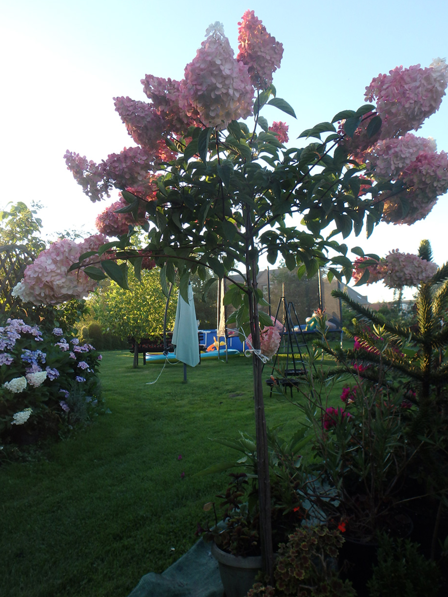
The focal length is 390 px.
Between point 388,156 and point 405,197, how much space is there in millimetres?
158

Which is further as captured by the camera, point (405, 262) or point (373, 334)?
point (373, 334)

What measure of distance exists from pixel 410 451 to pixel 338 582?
762mm

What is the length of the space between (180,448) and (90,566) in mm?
1845

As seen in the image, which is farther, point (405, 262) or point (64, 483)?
point (64, 483)

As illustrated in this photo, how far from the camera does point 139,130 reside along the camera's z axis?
1.34 metres

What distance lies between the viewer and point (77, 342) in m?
4.71

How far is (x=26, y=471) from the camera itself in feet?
11.3

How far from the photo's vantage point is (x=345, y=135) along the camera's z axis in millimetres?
1189

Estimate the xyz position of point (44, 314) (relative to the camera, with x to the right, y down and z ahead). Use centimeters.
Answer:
(-217, 19, 476)

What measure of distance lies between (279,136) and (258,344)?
932 mm

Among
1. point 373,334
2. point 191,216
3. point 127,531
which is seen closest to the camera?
point 191,216

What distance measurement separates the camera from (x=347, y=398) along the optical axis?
239 centimetres

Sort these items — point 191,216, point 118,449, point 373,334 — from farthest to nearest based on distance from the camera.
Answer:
1. point 118,449
2. point 373,334
3. point 191,216

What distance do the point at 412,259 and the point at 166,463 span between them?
9.86 feet

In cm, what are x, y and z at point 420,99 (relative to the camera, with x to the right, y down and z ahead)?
(62, -62, 122)

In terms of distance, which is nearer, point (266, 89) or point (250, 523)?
point (266, 89)

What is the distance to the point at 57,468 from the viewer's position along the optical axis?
11.6ft

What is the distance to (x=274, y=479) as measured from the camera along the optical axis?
1.85 m

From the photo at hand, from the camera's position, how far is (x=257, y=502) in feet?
6.02

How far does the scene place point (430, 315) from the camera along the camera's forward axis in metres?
1.69

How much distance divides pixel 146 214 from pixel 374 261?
0.89 meters

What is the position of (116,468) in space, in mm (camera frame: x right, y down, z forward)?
(-990, 1565, 3549)
